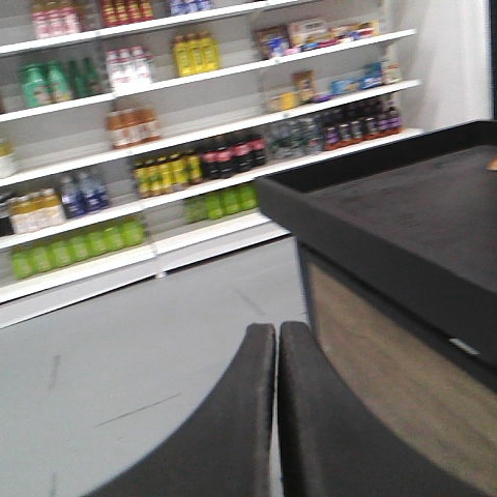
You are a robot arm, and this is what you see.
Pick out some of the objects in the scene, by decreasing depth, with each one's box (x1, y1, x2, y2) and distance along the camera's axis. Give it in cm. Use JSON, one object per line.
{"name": "yellow bottle", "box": [200, 31, 221, 71], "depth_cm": 278.6}
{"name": "yellow bottle", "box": [186, 34, 206, 74], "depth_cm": 274.9}
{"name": "green bottle", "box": [68, 60, 90, 98], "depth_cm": 274.9}
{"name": "yellow bottle", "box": [173, 35, 194, 77], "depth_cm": 274.3}
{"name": "green bottle", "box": [48, 61, 72, 103], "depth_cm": 255.2}
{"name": "green bottle", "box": [22, 64, 52, 108], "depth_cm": 250.5}

